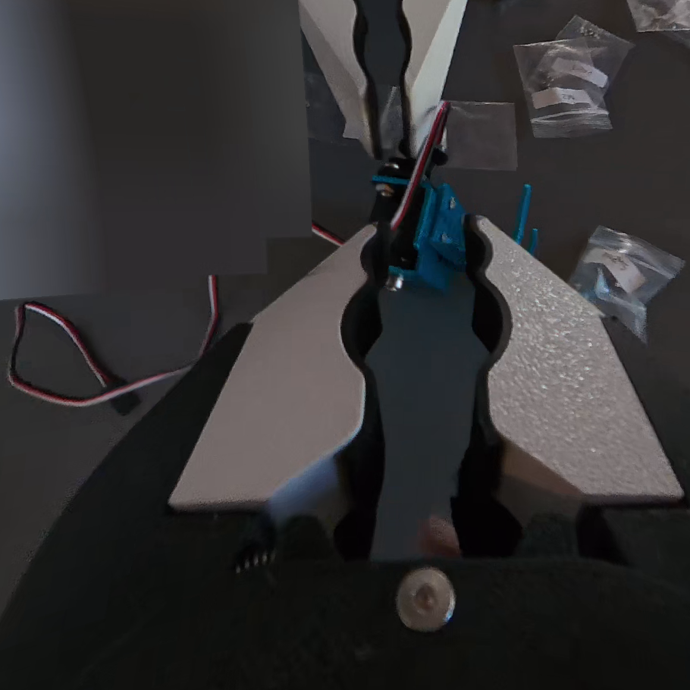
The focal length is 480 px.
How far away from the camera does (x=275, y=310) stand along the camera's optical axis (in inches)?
4.04

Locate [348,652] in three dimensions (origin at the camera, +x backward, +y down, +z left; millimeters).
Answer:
(-53, 29, -1)

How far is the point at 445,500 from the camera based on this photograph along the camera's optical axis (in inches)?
7.50

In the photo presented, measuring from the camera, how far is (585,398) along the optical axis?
0.244ft

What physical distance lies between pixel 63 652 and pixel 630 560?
62 mm

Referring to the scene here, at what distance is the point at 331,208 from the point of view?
228 mm

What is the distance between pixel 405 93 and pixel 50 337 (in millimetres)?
181

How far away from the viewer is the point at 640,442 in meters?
0.067

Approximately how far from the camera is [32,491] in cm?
21.8

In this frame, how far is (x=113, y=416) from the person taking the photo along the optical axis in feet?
0.722

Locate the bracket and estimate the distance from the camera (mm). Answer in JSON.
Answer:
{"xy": [441, 245], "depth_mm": 165}

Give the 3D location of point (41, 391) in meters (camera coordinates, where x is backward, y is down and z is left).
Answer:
(-0.224, 0.015, 0.116)

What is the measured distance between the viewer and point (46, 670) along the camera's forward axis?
0.061 metres
